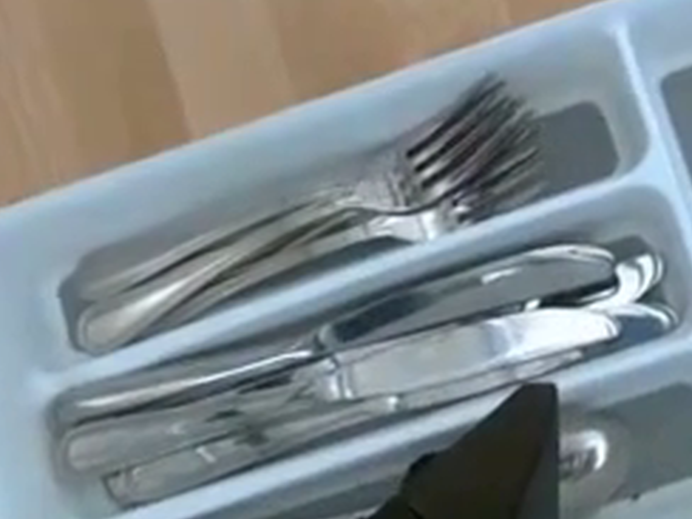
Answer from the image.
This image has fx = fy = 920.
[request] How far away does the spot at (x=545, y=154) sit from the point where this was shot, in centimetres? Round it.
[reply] It's about 35 cm away.
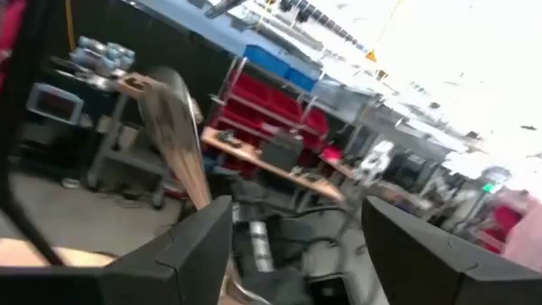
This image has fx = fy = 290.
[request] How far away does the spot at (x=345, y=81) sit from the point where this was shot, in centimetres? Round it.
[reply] It's about 377 cm away.
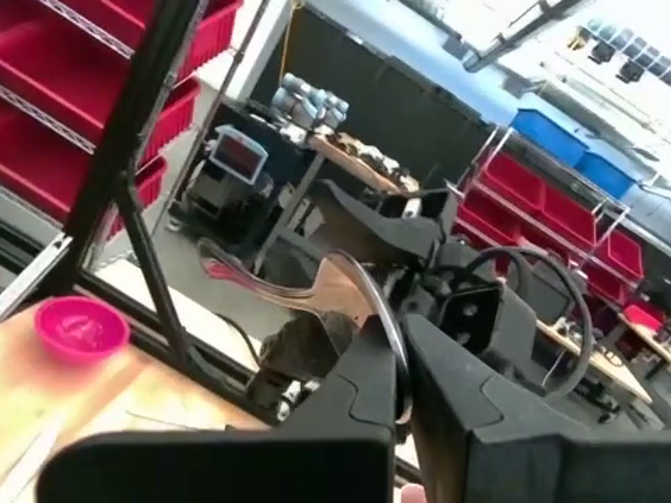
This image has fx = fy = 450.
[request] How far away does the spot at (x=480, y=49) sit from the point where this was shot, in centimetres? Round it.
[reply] It's about 388 cm away.
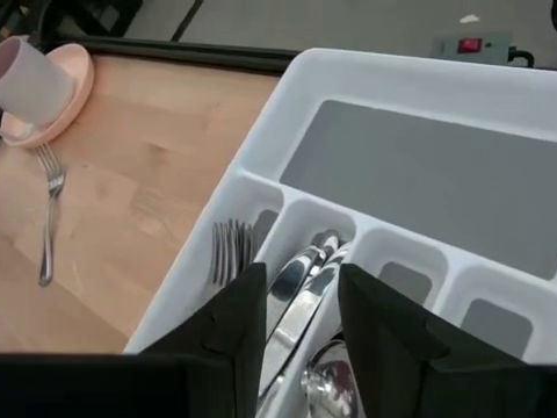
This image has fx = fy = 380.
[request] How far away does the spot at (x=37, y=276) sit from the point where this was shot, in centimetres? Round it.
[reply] It's about 44 cm away.
